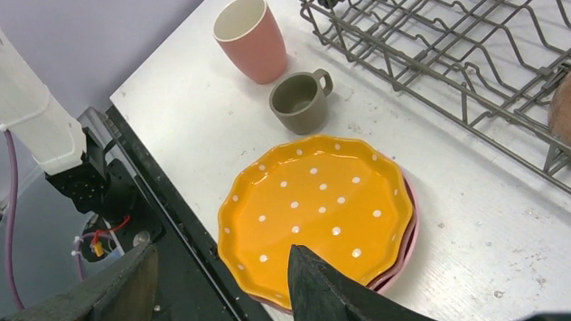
* **fingertip proximity the scalloped orange-yellow plate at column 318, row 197 or the grey-green cup:** scalloped orange-yellow plate
